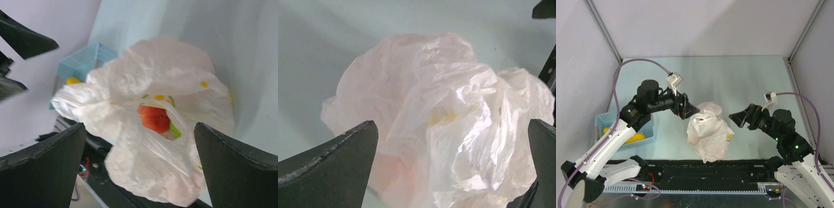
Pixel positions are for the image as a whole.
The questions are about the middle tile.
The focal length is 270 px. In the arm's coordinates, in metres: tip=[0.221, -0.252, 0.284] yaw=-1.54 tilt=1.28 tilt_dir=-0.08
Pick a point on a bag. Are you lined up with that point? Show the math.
Bag: at (438, 122)
Where the gripper would land if lowered straight down: (412, 153)
Gap right in the image ≈ 0.014 m
Gap up in the image ≈ 0.021 m
Image right, in the arm's axes = (cos(yaw), sin(yaw)) = (cos(-1.54), sin(-1.54)) = (0.031, -1.000)
Image up, in the arm's axes = (-sin(yaw), cos(yaw)) = (1.000, 0.031)
Move = gap right × image right + gap up × image up = 0.014 × (0.031, -1.000) + 0.021 × (1.000, 0.031) = (0.021, -0.013) m
Target = tip + move = (0.221, -0.252) + (0.021, -0.013) = (0.242, -0.265) m
Distance to move = √(0.021² + (-0.013)²) = 0.025 m
Lined up (within 0.02 m)? 0.025 ≥ 0.02, so no
